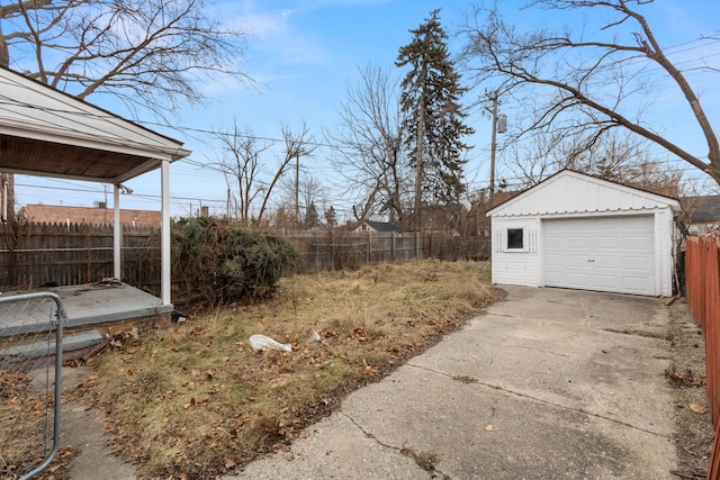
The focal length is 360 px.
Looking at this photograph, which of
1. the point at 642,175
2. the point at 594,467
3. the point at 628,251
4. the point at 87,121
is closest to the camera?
the point at 594,467

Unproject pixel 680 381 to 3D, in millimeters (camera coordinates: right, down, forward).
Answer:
(3184, 1410, 3572)

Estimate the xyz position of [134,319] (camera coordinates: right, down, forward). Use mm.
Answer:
(-3251, 1151, 5176)

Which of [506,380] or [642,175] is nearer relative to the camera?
[506,380]

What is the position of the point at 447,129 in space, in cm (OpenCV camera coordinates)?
(552, -698, 2273)

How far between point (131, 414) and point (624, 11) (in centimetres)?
1565

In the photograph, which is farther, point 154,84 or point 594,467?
point 154,84

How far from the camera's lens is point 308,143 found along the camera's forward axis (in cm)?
2100

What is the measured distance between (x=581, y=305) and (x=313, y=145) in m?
16.8

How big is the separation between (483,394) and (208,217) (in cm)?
594

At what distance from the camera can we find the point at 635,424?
283cm

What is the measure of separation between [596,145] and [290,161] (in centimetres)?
1595

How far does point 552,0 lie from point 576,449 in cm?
1321

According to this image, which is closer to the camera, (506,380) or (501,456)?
(501,456)

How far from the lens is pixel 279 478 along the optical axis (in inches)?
87.1

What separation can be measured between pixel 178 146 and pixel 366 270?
8.23 meters

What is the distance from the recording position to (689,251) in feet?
22.3

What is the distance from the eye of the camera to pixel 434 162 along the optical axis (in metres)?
21.6

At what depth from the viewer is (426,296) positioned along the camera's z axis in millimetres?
7855

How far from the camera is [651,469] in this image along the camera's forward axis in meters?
2.28

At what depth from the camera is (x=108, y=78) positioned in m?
12.2

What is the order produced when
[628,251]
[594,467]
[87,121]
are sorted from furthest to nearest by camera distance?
[628,251] > [87,121] > [594,467]

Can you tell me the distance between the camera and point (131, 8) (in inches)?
389
